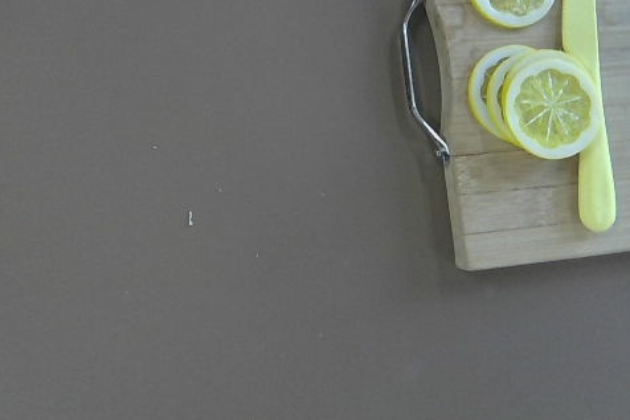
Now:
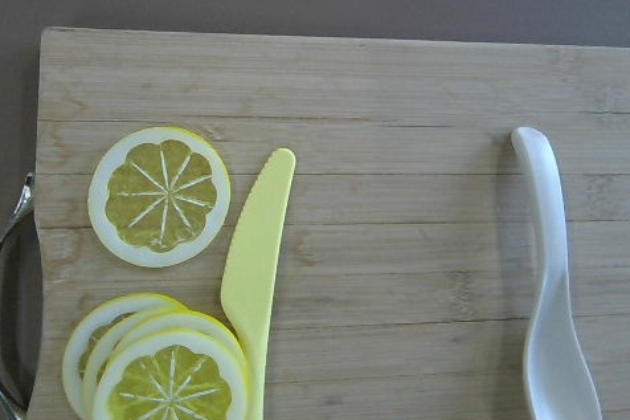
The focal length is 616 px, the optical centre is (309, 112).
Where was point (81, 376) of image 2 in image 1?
[484, 100]
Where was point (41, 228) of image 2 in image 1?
[438, 5]
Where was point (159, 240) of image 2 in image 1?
[517, 8]
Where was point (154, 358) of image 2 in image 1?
[537, 77]
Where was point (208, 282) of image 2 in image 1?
[549, 39]
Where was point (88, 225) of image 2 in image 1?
[468, 2]
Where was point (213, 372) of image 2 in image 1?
[576, 86]
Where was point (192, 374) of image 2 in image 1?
[563, 87]
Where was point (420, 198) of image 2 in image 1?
out of view
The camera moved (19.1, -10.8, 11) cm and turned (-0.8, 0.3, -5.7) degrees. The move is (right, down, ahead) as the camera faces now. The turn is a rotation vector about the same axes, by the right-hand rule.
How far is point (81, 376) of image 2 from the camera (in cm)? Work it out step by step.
In image 1: (484, 100)
Lens distortion: small
With the camera's turn undone = (484, 100) rotated by (0.8, -0.3, 5.7) degrees = (481, 109)
Disparity in x = 481 - 81 = 400 px
Pixels from centre = 481 - 309 = 172 px
Depth = (focal length * move right - pixels from centre * move ahead) / disparity = (616 * 19.1 - 172 * 11) / 400 = (11765.6 - 1892) / 400 = 9873.6 / 400 = 24.7 cm
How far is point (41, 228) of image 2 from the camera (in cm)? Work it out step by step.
In image 1: (438, 5)
Lens distortion: small
With the camera's turn undone = (438, 5) rotated by (0.8, -0.3, 5.7) degrees = (445, 9)
Disparity in x = 445 - 41 = 404 px
Pixels from centre = 445 - 309 = 136 px
Depth = (focal length * move right - pixels from centre * move ahead) / disparity = (616 * 19.1 - 136 * 11) / 404 = (11765.6 - 1496) / 404 = 10269.6 / 404 = 25.4 cm
